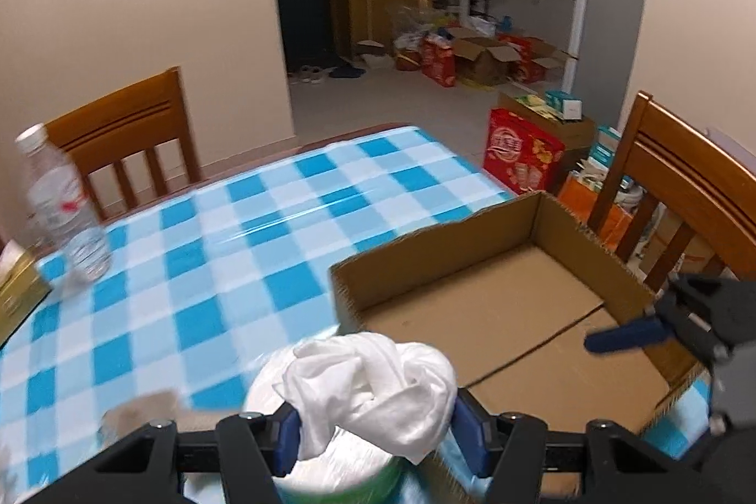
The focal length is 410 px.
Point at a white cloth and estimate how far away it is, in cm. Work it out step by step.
Pixel: (380, 390)
Edges: (363, 439), (367, 333)
Size in the image = sqrt((367 - 363)^2 + (439 - 333)^2) = 106 px
Physical size ≈ 3.5 cm
Distance from the camera = focal length * physical size / size in the image = 410 * 3.5 / 106 = 13.5 cm
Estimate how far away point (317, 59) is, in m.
3.186
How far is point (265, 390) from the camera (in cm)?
23.9
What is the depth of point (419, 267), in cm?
38.6
